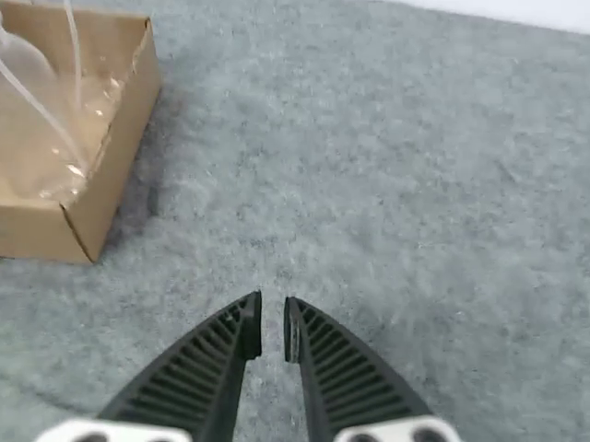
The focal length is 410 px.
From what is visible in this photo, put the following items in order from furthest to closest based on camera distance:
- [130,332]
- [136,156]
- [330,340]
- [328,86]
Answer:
[328,86] > [136,156] > [130,332] > [330,340]

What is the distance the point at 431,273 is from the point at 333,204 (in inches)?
2.90

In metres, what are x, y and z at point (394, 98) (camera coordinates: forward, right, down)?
(0.329, 0.071, -0.098)

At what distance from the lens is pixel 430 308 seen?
0.229 metres

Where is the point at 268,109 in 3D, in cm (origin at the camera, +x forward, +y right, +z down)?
(30.8, -2.6, -8.4)

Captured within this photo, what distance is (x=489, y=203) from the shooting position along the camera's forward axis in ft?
0.901

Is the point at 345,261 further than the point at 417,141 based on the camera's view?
No

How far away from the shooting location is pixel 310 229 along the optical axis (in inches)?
10.05

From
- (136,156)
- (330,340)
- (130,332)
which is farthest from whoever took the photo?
(136,156)

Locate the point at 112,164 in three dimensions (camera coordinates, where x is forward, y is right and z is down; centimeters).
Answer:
(23.1, -10.6, -3.2)

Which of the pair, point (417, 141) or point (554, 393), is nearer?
point (554, 393)

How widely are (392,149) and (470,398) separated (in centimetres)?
16.7

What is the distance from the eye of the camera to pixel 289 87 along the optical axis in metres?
0.325

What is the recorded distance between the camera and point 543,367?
0.219 metres

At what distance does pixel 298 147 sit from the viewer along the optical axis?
11.46 inches

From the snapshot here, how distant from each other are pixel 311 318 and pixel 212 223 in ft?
0.475

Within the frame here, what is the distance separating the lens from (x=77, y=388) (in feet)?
0.623

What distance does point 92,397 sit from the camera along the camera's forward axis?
189mm

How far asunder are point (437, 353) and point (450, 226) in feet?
0.272

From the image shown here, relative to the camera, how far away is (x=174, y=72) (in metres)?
0.316

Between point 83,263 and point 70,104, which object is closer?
point 83,263

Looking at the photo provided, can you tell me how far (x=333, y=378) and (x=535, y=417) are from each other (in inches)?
6.60

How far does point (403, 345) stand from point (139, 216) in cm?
16.5
